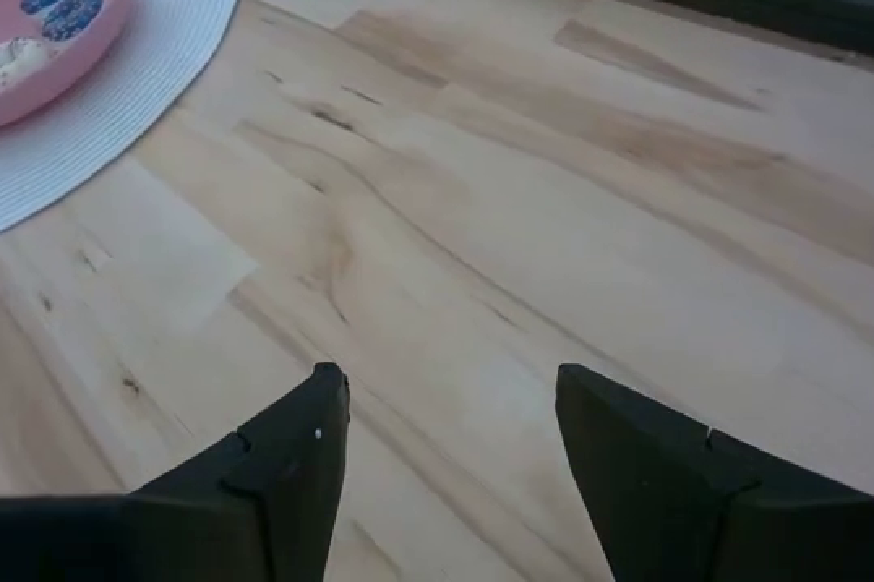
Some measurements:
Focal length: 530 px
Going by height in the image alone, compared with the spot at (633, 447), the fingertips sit higher.
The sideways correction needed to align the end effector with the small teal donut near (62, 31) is 23 cm left.
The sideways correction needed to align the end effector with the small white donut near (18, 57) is 25 cm left.
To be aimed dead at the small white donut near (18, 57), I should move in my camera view up.
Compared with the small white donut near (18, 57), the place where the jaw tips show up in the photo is lower.
